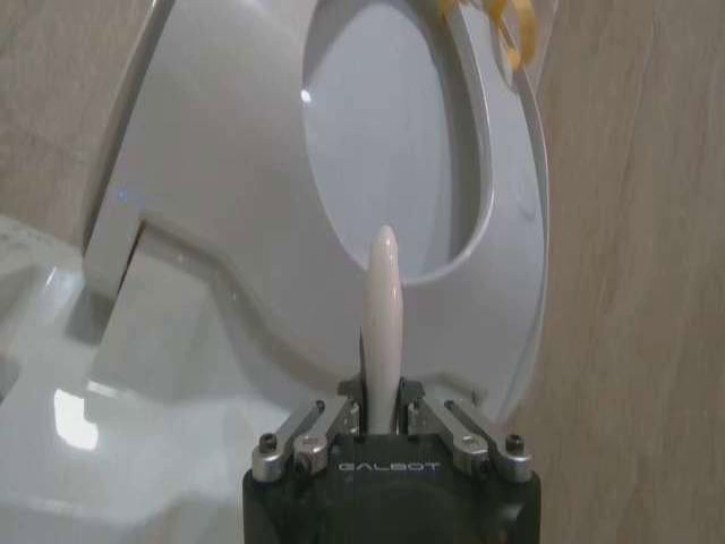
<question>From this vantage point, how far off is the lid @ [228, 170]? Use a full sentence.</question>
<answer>Relative to the camera, the lid @ [228, 170] sits at a depth of 25.5cm.</answer>
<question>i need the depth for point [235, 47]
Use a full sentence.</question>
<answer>Point [235, 47] lies at roughly 25.3cm from the camera.</answer>
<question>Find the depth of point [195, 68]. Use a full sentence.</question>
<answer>Point [195, 68] sits 24.4cm from the camera.</answer>
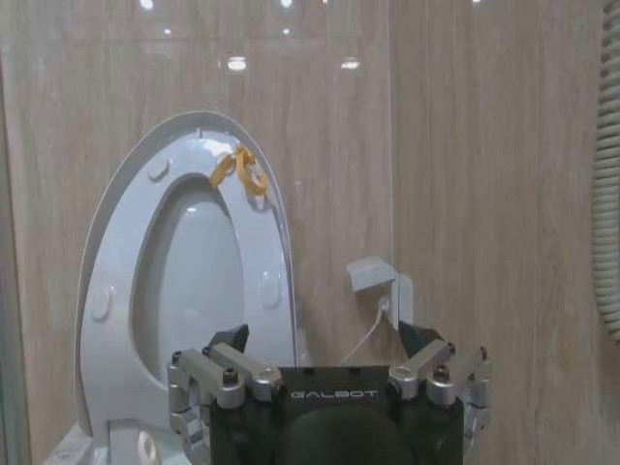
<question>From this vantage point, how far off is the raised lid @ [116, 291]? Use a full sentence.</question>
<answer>Relative to the camera, the raised lid @ [116, 291] sits at a depth of 55.3cm.</answer>
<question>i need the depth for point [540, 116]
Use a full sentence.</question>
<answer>Point [540, 116] lies at roughly 36.8cm from the camera.</answer>
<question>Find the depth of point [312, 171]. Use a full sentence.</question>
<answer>Point [312, 171] sits 90.1cm from the camera.</answer>
